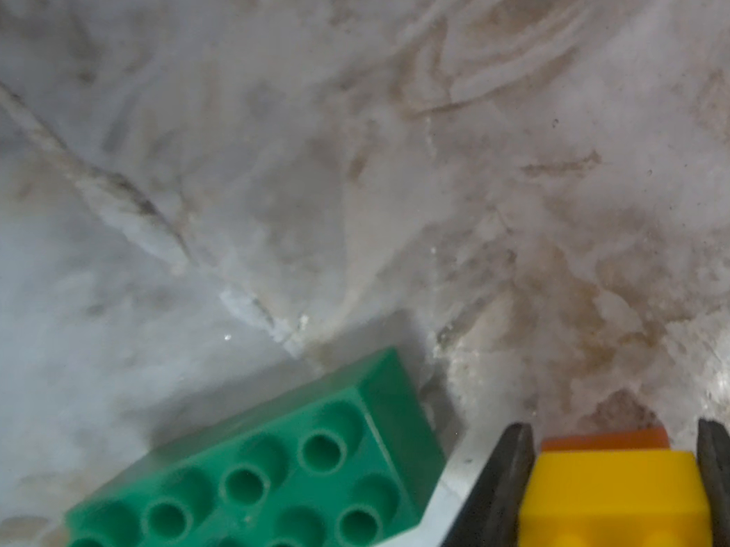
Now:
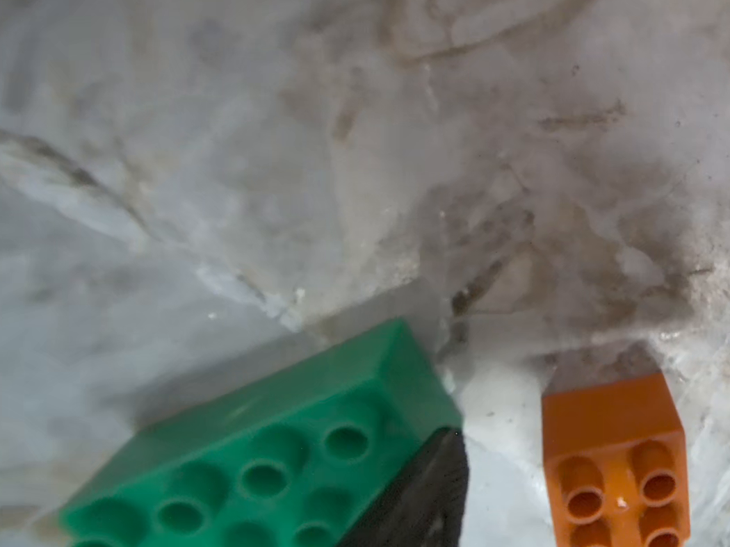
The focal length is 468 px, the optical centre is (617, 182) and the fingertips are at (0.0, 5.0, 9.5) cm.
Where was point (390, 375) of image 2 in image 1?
[371, 395]
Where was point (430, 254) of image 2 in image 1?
[420, 288]
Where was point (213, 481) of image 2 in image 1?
[202, 488]
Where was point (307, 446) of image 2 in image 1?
[287, 457]
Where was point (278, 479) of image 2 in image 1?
[257, 486]
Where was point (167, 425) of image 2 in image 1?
[174, 443]
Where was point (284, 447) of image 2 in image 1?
[267, 459]
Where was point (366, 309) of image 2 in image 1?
[359, 338]
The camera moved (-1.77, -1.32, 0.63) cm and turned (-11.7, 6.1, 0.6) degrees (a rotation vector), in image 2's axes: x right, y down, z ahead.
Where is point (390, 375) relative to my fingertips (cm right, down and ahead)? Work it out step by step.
In image 1: (371, 395)
Lens distortion: small
Without the rotation = (371, 395) rotated by (11.7, -6.1, -0.6) degrees = (326, 300)
Parallax in y = 300 − 375 = -75 px
Pixels from centre = 300 − 182 = 118 px
Depth = (focal length × move down − pixels from centre × move ahead) / parallax = (468 × (-1.32) − 118 × 0.63) / (-75) = (-617.76 − 74.34) / (-75) = -692.1 / (-75) = 9.2 cm
Right of the camera ≈ -4.5 cm
Down from the camera ≈ 3.6 cm
Offset = (right, down, depth) − fingertips = (-4.5, 3.6, 9.2) − (0.0, 5.0, 9.5) = (-4.5, -1.4, -0.3) cm
Is that point where the fingertips would close? maybe
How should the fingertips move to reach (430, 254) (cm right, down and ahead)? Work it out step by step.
In image 1: (420, 288)
Lens distortion: small
Without the rotation = (420, 288) rotated by (11.7, -6.1, -0.6) degrees = (365, 196)
Parallax in x = 365 − 430 = -65 px
Pixels from centre = 365 − 617 = -252 px
Depth = (focal length × move right − pixels from centre × move ahead) / parallax = (468 × (-1.77) − (-252) × 0.63) / (-65) = (-828.36 − (-158.76)) / (-65) = -669.6 / (-65) = 10.3 cm
Right of the camera = (x − centre x) × depth / focal length = (430 − 617) × 10.3 / 468 = -4.1 cm
Down from the camera = (y − centre y) × depth / focal length = (254 − 182) × 10.3 / 468 = 1.6 cm
Offset = (right, down, depth) − fingertips = (-4.1, 1.6, 10.3) − (0.0, 5.0, 9.5) = (-4.1, -3.4, 0.8) cm
Is that point where the fingertips would close? no
